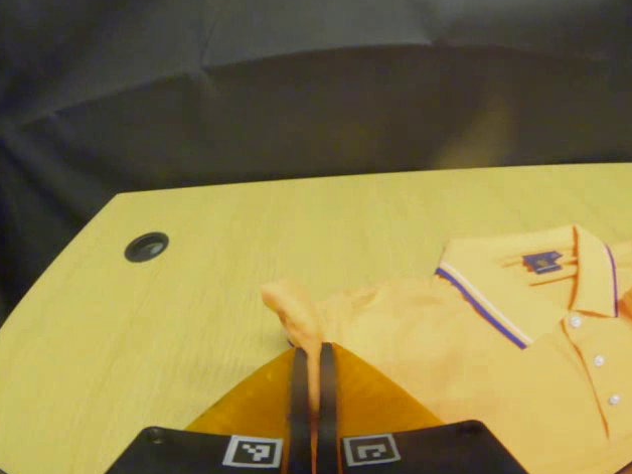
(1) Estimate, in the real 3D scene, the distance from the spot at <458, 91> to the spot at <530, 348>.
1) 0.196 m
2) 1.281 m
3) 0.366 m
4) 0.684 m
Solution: 3)
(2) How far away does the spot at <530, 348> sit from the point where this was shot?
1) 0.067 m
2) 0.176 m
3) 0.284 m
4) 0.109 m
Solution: 2)
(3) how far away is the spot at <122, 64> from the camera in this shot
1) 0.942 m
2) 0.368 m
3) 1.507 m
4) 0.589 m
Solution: 2)
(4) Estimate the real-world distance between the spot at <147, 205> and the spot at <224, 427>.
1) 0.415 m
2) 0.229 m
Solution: 1)
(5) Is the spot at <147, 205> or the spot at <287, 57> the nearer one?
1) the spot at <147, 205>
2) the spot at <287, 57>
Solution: 2)
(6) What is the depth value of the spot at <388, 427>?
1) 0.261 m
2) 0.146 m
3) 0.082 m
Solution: 3)
